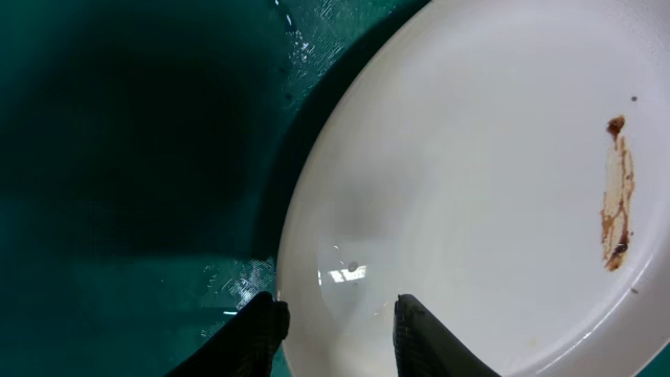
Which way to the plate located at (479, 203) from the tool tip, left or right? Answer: right
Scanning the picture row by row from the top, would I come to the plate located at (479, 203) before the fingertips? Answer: yes
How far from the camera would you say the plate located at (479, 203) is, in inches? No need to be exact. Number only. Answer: 5
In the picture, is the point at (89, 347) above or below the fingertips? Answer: below
